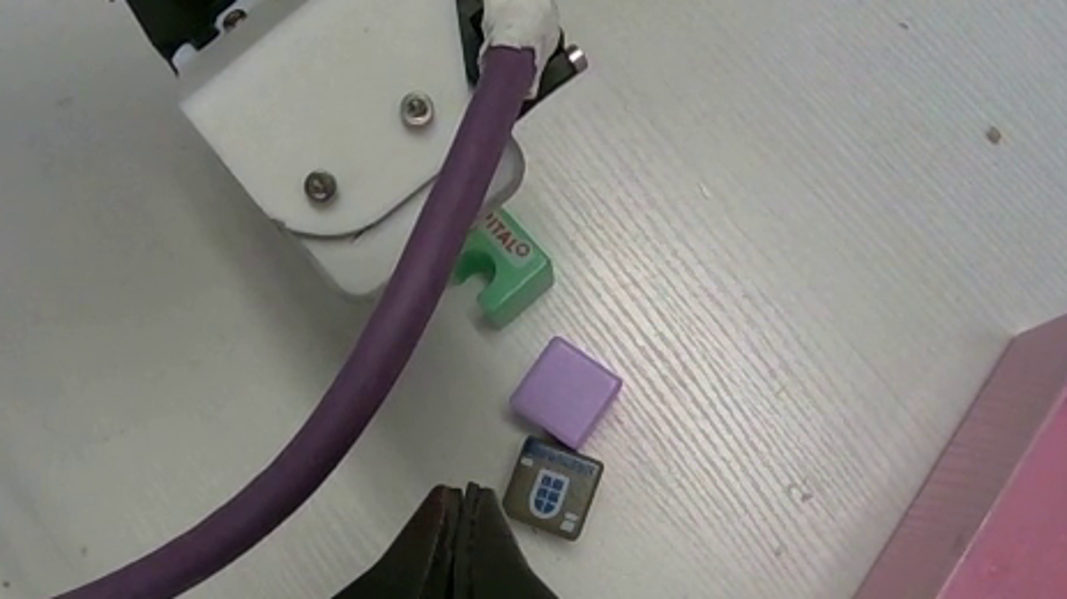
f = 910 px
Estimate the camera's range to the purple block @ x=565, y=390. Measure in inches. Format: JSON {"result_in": 13}
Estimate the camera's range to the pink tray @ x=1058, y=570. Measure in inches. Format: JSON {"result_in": 13}
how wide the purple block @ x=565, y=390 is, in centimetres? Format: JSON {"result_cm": 3}
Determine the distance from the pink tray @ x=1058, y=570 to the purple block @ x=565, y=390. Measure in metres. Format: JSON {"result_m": 0.19}
